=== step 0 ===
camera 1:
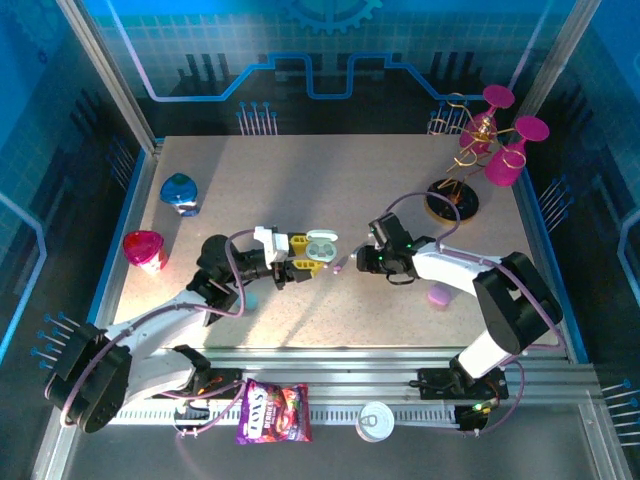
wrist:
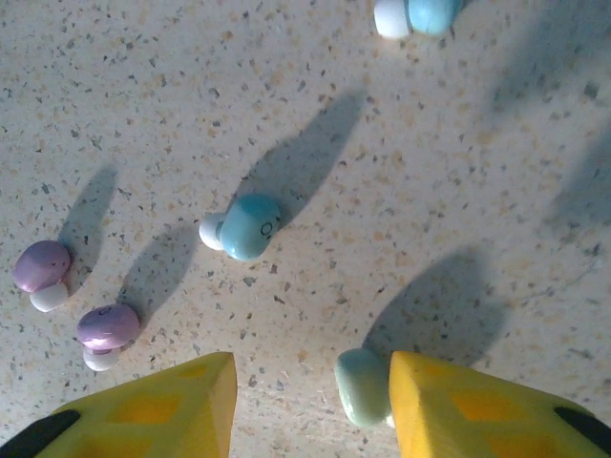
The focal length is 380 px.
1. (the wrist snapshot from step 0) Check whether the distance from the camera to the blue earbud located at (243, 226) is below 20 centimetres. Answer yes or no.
Yes.
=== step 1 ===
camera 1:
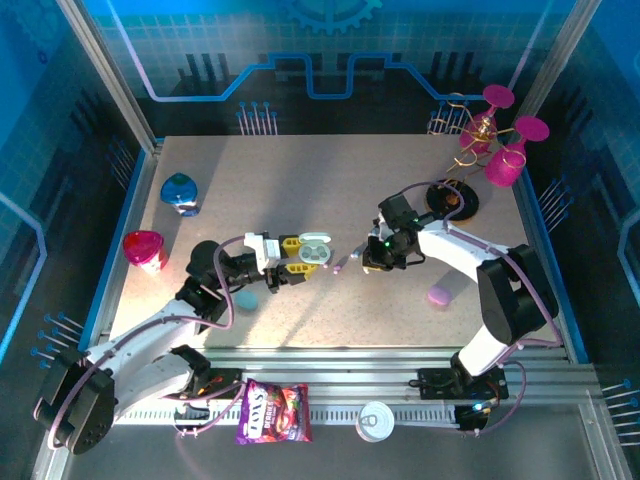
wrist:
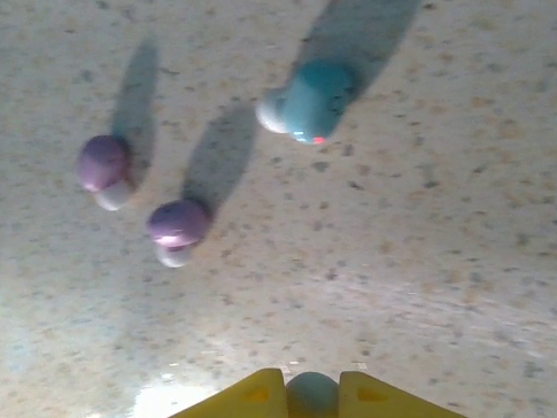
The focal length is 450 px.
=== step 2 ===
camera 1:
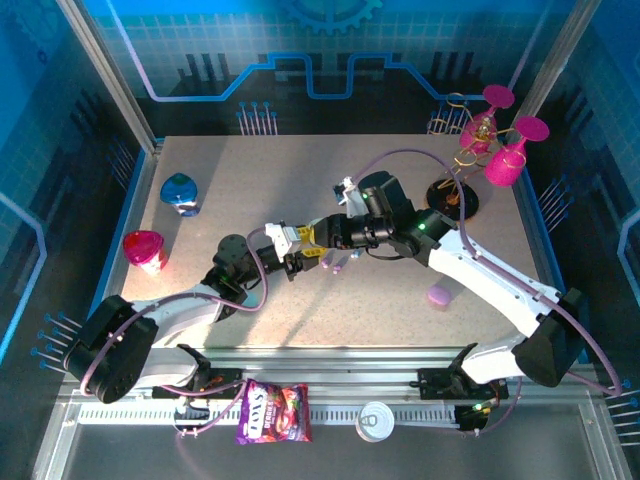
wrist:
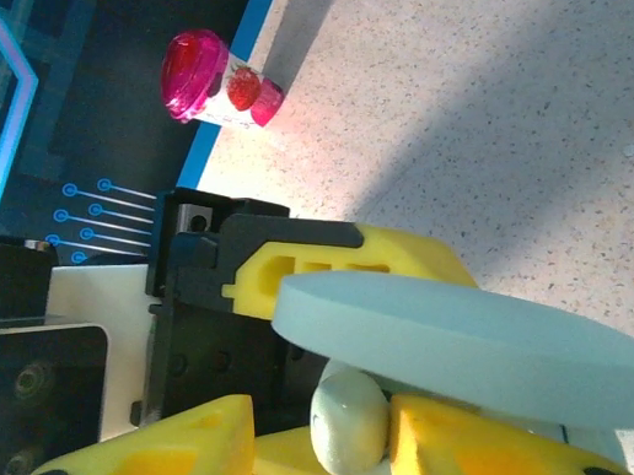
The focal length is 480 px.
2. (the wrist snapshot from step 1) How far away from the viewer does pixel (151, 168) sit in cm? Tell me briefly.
Roughly 16.6 centimetres from the viewpoint.
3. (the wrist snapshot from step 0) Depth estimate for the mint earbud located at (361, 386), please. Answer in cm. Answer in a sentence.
I'd estimate 10.7 centimetres.
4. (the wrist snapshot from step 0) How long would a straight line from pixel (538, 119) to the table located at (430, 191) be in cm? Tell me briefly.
Roughly 3.3 centimetres.
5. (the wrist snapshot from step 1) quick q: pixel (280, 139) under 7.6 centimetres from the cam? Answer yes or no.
No.
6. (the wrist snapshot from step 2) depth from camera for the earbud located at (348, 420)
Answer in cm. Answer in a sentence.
It's roughly 9.0 centimetres from the lens.
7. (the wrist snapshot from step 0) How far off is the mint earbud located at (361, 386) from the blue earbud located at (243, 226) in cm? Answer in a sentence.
They're about 5.7 centimetres apart.
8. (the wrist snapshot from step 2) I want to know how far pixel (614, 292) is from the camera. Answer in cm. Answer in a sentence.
It's roughly 28.2 centimetres from the lens.
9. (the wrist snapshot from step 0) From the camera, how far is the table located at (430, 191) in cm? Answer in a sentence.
It's roughly 10.8 centimetres from the lens.
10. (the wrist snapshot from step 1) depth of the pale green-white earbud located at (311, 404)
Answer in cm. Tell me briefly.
Depth: 8.5 centimetres.
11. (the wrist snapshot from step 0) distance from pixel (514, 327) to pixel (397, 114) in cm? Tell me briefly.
Looks like 6.9 centimetres.
